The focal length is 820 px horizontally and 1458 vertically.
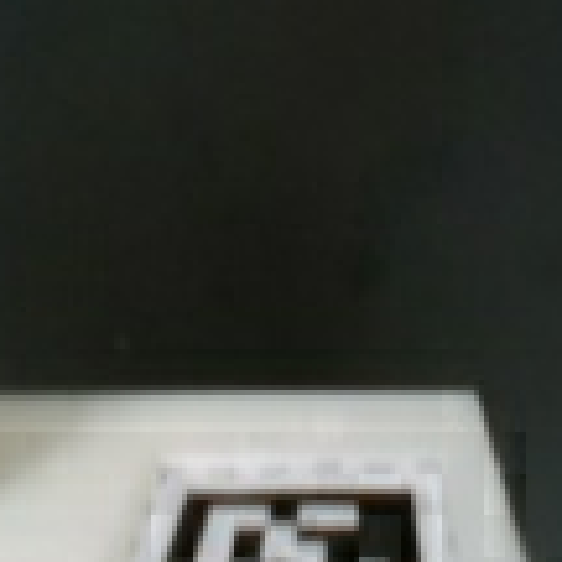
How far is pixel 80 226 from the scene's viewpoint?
0.140 metres

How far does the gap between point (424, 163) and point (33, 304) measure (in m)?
0.066

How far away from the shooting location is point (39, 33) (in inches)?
5.36

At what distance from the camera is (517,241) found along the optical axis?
0.131 m

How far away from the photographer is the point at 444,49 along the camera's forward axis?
0.128 m

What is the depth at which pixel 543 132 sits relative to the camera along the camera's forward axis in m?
0.128

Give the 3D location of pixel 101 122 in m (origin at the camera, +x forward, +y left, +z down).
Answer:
(0.137, 0.029, -0.014)

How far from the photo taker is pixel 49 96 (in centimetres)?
13.7

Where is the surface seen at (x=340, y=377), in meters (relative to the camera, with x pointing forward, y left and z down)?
(0.138, -0.010, 0.009)

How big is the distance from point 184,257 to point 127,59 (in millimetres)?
20

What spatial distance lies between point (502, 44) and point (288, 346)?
4.5cm

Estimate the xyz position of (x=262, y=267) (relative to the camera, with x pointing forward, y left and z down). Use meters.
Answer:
(0.137, 0.003, -0.001)

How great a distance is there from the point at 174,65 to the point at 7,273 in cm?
3.5

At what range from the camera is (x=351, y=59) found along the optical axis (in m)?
0.131

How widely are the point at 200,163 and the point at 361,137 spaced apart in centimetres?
2.6

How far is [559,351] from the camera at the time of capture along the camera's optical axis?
0.133 metres

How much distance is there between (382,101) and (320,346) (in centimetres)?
2.5

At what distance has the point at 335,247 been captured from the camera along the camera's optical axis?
0.444ft
